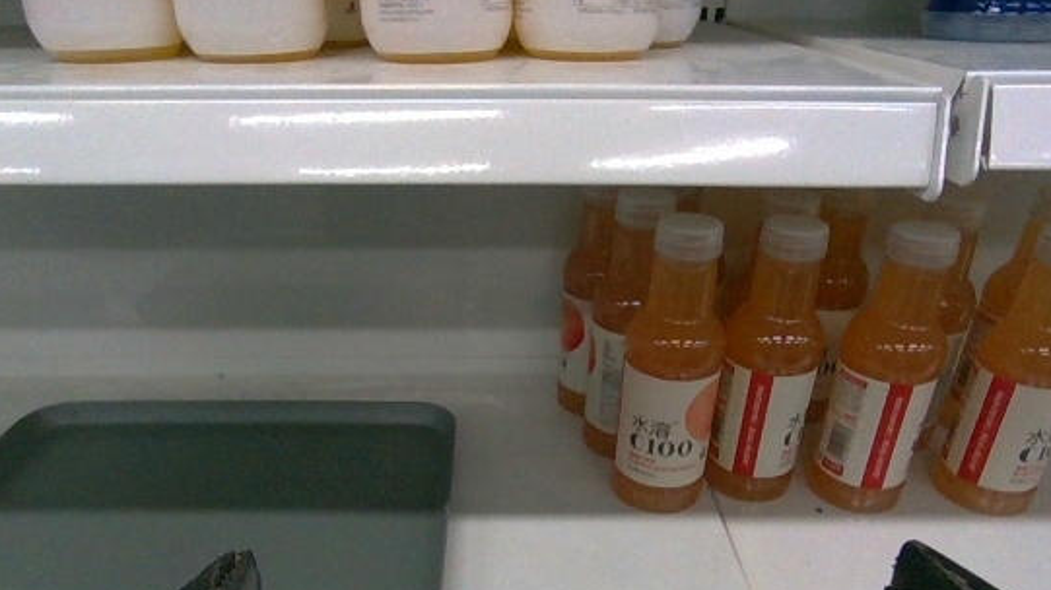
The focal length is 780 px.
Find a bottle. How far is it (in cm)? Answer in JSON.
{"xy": [894, 348], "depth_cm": 48.3}
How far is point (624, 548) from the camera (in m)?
0.496
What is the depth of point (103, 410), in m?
0.633
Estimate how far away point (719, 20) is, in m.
0.586
